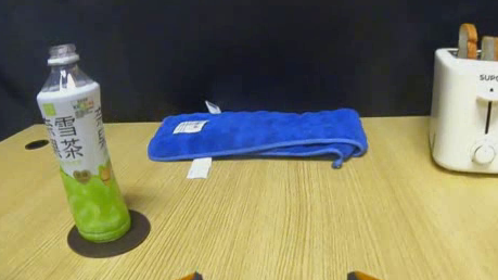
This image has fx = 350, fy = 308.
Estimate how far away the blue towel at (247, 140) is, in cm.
59.7
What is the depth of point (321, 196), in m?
0.421
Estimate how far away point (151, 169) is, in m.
0.520
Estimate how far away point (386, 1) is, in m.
0.591
